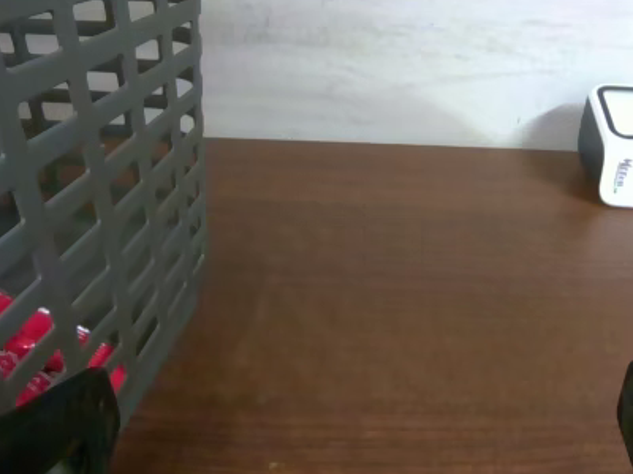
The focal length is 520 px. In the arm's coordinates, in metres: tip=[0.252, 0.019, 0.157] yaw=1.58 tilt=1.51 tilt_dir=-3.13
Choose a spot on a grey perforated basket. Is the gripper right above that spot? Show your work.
Grey perforated basket: pixel (34, 171)
Going straight down, the gripper lands: below the picture
Offset right in the picture ~ -0.105 m
Offset up in the picture ~ 0.077 m
Picture right, in the arm's axes = (cos(yaw), sin(yaw)) = (cos(1.58), sin(1.58)) = (-0.009, 1.000)
Picture up, in the arm's axes = (-sin(yaw), cos(yaw)) = (-1.000, -0.009)
Move = offset right * picture right + offset up * picture up = -0.105 * (-0.009, 1.000) + 0.077 * (-1.000, -0.009) = (-0.076, -0.106) m
Goal = tip + move = (0.252, 0.019) + (-0.076, -0.106) = (0.176, -0.087) m
Length of the move = sqrt((-0.076)**2 + (-0.106)**2) = 0.130 m
Lined up (within 0.02 m)? 0.130 >= 0.02, so no
